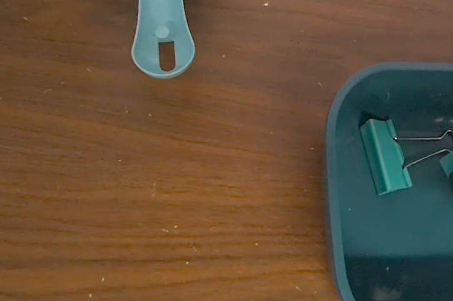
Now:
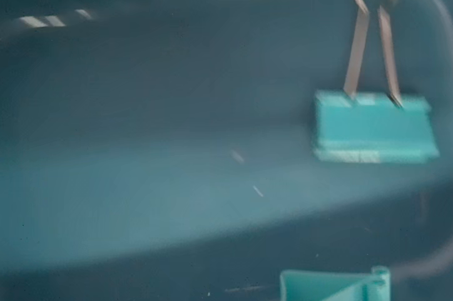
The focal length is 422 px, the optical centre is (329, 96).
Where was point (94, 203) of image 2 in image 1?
[390, 214]
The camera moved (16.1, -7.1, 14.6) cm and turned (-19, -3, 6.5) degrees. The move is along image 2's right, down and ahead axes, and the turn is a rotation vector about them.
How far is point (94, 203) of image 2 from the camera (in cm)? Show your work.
In image 1: (390, 214)
Lens distortion: small, but non-square pixels can throw off triangulation
Depth ≈ 17.4 cm
